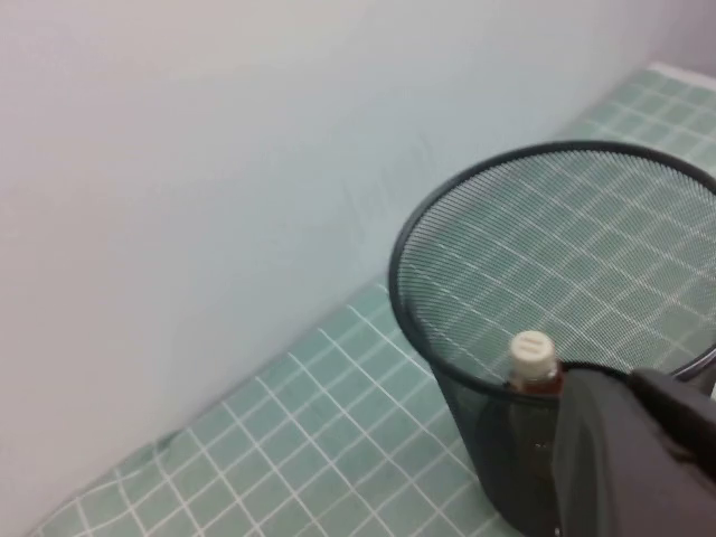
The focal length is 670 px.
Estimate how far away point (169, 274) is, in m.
0.662
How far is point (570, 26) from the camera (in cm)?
82.5
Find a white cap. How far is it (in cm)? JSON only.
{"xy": [530, 347], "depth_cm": 49.4}
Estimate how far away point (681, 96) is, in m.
0.868
